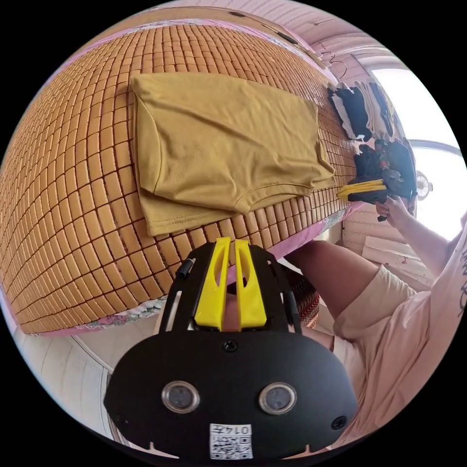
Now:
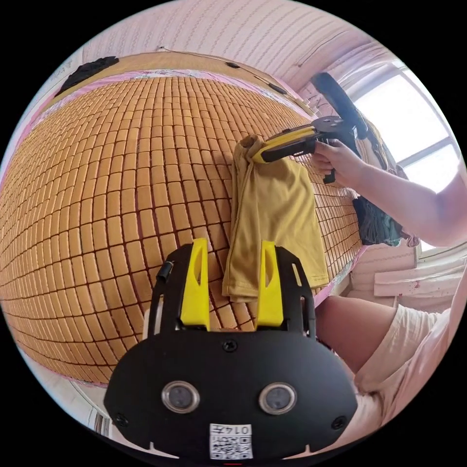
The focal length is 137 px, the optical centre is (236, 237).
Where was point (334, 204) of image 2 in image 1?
[335, 152]
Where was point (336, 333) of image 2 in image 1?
[323, 273]
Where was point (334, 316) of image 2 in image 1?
[323, 256]
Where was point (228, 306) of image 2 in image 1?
[227, 221]
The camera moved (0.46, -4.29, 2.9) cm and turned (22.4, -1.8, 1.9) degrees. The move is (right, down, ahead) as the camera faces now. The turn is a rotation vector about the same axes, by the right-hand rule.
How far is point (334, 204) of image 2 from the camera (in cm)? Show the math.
Match in image 1: (335, 152)
Lens distortion: too large to triangulate
Estimated depth ~ 43.1 cm
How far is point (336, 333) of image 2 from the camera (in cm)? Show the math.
Match in image 1: (323, 273)
Lens distortion: too large to triangulate
Estimated depth ~ 29.3 cm
